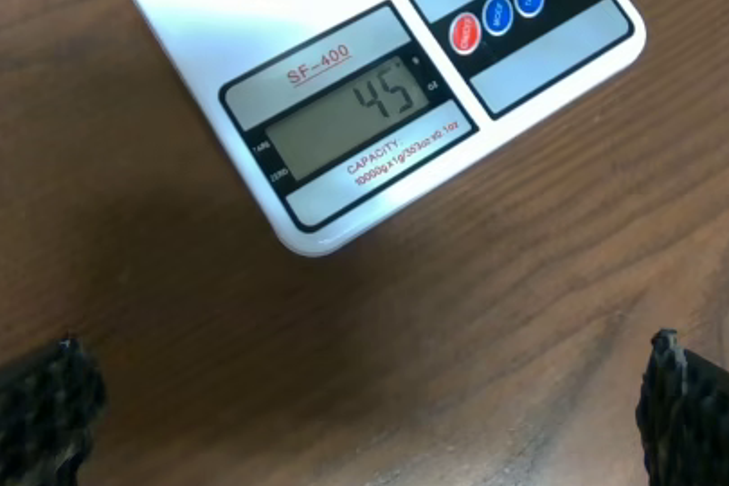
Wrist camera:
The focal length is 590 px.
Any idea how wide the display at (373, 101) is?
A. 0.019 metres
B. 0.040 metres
A
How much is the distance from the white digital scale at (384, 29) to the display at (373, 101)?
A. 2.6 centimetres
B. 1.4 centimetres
A
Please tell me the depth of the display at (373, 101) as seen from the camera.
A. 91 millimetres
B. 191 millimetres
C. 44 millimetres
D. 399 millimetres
B
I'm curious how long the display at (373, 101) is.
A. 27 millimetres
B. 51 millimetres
B
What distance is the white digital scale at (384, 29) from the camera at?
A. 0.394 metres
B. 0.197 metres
B
